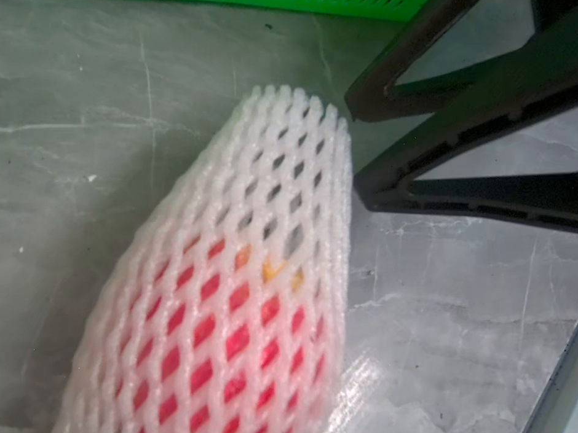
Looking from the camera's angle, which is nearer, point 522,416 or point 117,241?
point 117,241

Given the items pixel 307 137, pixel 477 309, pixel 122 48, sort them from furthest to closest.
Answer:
pixel 477 309 → pixel 122 48 → pixel 307 137

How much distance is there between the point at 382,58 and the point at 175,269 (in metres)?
0.102

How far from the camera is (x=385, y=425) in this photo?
0.168 metres

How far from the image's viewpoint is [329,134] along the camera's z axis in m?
0.136

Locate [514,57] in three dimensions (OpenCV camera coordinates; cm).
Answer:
(5.2, -3.4, 10.9)

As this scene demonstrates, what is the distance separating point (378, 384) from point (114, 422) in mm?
116

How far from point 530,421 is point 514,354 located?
0.029m

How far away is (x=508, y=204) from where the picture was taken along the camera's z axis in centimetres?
12.9

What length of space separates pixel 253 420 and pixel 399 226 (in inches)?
5.31

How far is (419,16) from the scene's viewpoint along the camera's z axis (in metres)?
0.148

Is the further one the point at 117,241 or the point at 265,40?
the point at 265,40

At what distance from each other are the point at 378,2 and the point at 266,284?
0.604ft

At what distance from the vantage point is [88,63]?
0.564ft

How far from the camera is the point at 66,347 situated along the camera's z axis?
0.425 feet

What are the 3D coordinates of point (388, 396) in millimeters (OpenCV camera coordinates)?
(41, 72, 173)

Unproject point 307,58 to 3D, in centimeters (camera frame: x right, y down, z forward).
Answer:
(0.7, -7.4, 22.3)

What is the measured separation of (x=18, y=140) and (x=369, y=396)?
0.549ft

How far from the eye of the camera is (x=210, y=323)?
0.098 meters

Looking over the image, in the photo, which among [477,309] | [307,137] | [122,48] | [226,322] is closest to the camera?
[226,322]

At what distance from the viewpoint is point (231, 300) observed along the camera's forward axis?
10.1 cm

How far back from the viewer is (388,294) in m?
0.192
